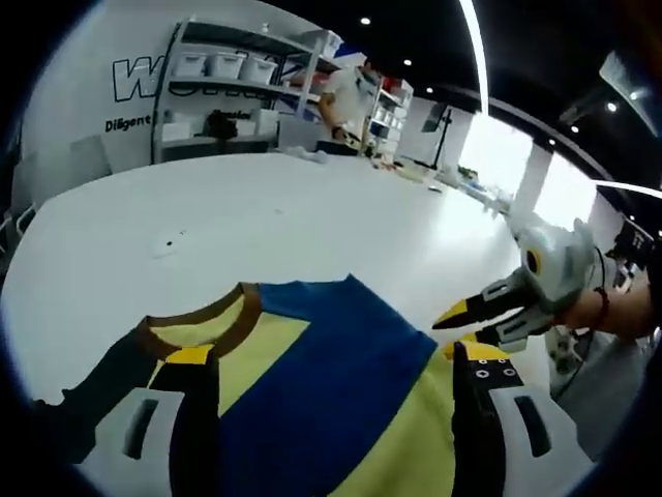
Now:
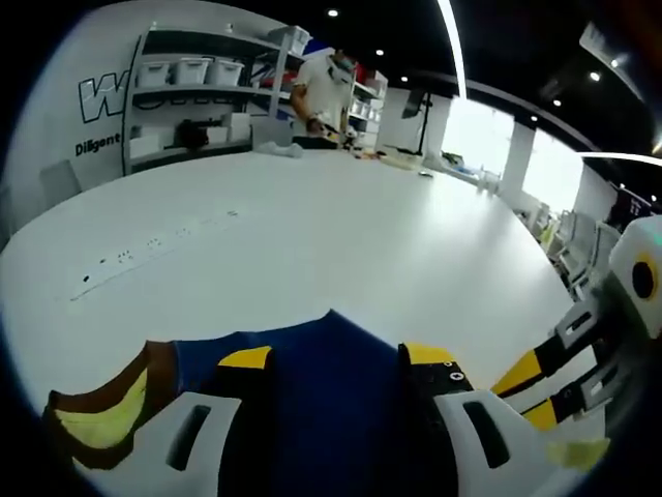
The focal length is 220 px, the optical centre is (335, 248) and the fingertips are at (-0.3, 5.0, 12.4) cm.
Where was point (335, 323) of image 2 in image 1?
[355, 289]
